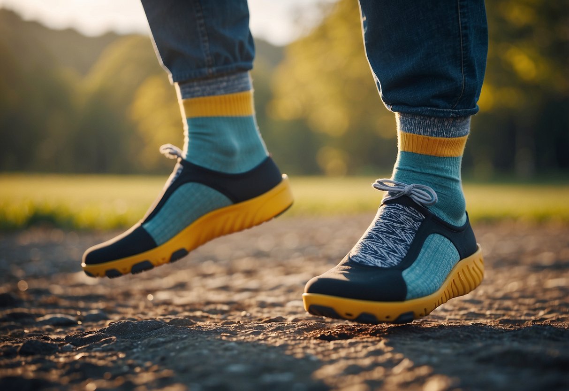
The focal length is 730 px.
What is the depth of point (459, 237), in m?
0.91
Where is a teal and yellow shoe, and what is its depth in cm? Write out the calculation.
Position in the image: (202, 228)
Endpoints: (83, 269), (284, 175)
Span in pixels = sqrt((284 - 83)^2 + (269 - 175)^2) = 222 px
Physical span ≈ 30.6 cm
Distance from the camera = focal length * physical span / span in pixels = 730 * 30.6 / 222 = 100.6 cm
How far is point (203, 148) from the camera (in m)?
1.02
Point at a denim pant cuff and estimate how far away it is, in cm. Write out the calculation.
Position in the image: (432, 111)
Endpoints: (387, 109), (476, 112)
Span in pixels = sqrt((476 - 387)^2 + (112 - 109)^2) = 89 px
Physical span ≈ 10.3 cm
Distance from the camera = focal length * physical span / span in pixels = 730 * 10.3 / 89 = 84.5 cm
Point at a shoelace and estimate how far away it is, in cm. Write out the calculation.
Position in the image: (406, 190)
Endpoints: (372, 183), (437, 199)
Span in pixels = sqrt((437 - 372)^2 + (199 - 183)^2) = 67 px
Physical span ≈ 7.9 cm
Distance from the camera = focal length * physical span / span in pixels = 730 * 7.9 / 67 = 86.1 cm
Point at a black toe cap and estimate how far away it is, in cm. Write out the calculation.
Position in the image: (360, 283)
Endpoints: (309, 281), (405, 285)
Span in pixels = sqrt((405 - 309)^2 + (285 - 281)^2) = 96 px
Physical span ≈ 10.5 cm
Distance from the camera = focal length * physical span / span in pixels = 730 * 10.5 / 96 = 79.8 cm
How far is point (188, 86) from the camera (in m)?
0.98
